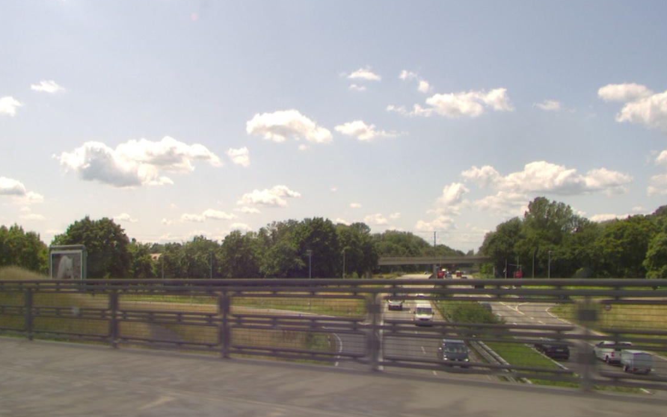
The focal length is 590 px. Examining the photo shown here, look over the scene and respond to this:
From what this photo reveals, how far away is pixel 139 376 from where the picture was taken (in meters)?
6.47

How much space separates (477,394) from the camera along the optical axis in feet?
117

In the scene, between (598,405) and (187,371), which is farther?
(598,405)

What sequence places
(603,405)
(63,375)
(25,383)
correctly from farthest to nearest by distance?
1. (603,405)
2. (63,375)
3. (25,383)

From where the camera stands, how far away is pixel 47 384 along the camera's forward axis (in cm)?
610

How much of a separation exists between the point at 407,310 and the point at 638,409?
23.3 m

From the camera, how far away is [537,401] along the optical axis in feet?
105

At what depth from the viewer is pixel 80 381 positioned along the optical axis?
6.19 meters

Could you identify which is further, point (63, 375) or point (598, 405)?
point (598, 405)

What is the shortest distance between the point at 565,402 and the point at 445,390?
10.5 metres

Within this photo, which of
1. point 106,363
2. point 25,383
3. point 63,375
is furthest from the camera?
point 106,363

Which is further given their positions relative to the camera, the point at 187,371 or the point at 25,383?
the point at 187,371

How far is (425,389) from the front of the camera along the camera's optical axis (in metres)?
36.5

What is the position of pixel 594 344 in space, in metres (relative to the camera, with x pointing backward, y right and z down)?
(-5.86, 2.44, 1.26)

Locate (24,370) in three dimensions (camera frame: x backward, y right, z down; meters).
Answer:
(-6.85, -3.88, 1.95)

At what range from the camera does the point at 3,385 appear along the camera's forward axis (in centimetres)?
605

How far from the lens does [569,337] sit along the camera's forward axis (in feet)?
19.6

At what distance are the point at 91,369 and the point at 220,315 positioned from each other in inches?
71.5

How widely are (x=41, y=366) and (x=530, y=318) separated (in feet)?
19.5

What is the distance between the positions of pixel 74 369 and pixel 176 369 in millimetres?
1315

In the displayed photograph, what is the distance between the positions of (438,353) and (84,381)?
3.96 metres

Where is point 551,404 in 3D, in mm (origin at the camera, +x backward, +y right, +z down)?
(-30785, 10939, 9593)

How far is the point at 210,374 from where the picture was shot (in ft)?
21.6
